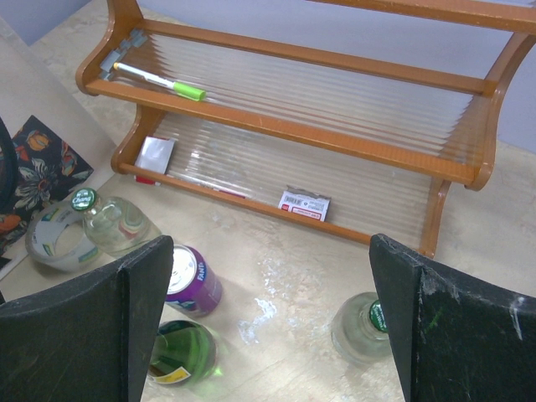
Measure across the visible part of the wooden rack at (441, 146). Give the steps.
Actual size ≈ 48.8 cm
Edges: (88, 56), (496, 134)
Apparent size = √((496 - 88)² + (134 - 56)²) = 415 px
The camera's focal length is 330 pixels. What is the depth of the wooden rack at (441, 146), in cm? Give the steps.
Distance from the camera = focal length · actual size / apparent size = 330 · 48.8 / 415 = 38.8 cm
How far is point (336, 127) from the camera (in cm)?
39.0
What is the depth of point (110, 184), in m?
0.543
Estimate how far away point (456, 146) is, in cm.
35.4
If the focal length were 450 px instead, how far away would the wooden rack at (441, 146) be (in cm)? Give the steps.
Distance from the camera = focal length · actual size / apparent size = 450 · 48.8 / 415 = 52.9 cm
